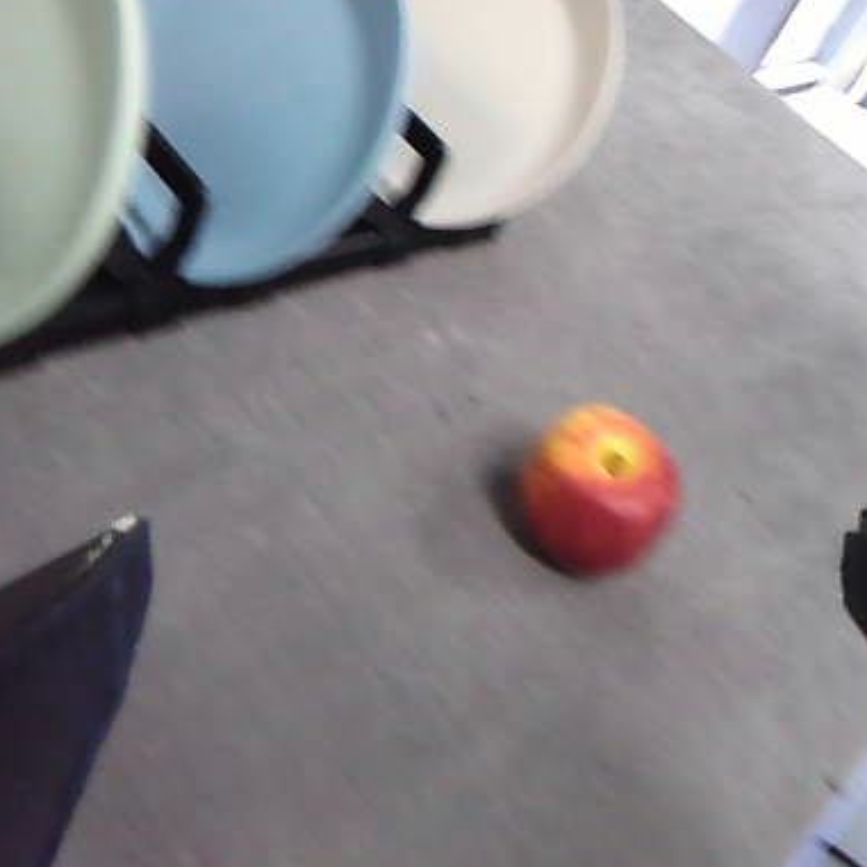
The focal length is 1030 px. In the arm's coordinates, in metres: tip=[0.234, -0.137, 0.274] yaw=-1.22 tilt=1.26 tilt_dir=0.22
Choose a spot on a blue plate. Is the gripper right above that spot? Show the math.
Blue plate: pixel (271, 53)
Where the gripper would land: below the image
Offset right in the image ≈ -0.063 m
Offset up in the image ≈ 0.403 m
Image right, in the arm's axes = (cos(yaw), sin(yaw)) = (cos(-1.22), sin(-1.22)) = (0.344, -0.939)
Image up, in the arm's axes = (-sin(yaw), cos(yaw)) = (0.939, 0.344)
Move = offset right × image right + offset up × image up = -0.063 × (0.344, -0.939) + 0.403 × (0.939, 0.344) = (0.357, 0.198) m
Target = tip + move = (0.234, -0.137) + (0.357, 0.198) = (0.591, 0.061) m
Length of the move = √(0.357² + 0.198²) = 0.408 m
Lined up (within 0.02 m)? 0.408 ≥ 0.02, so no
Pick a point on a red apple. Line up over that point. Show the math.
Red apple: pixel (599, 488)
Where the gripper would land: below the image
Offset right in the image ≈ 0.127 m
Offset up in the image ≈ 0.225 m
Image right, in the arm's axes = (cos(yaw), sin(yaw)) = (cos(-1.22), sin(-1.22)) = (0.344, -0.939)
Image up, in the arm's axes = (-sin(yaw), cos(yaw)) = (0.939, 0.344)
Move = offset right × image right + offset up × image up = 0.127 × (0.344, -0.939) + 0.225 × (0.939, 0.344) = (0.255, -0.042) m
Target = tip + move = (0.234, -0.137) + (0.255, -0.042) = (0.489, -0.179) m
Length of the move = √(0.255² + (-0.042)²) = 0.258 m
Lined up to begin with (within 0.02 m)? 0.258 ≥ 0.02, so no
